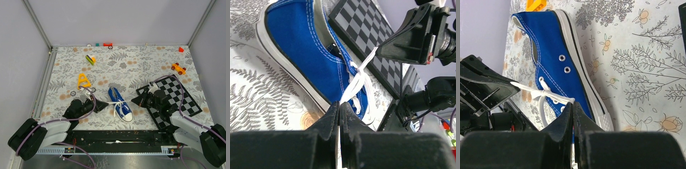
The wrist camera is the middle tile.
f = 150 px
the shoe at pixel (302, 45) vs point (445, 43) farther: point (445, 43)
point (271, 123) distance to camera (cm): 18.4
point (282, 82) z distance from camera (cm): 21.4
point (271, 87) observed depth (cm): 20.0
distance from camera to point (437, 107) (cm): 41.5
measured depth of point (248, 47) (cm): 19.6
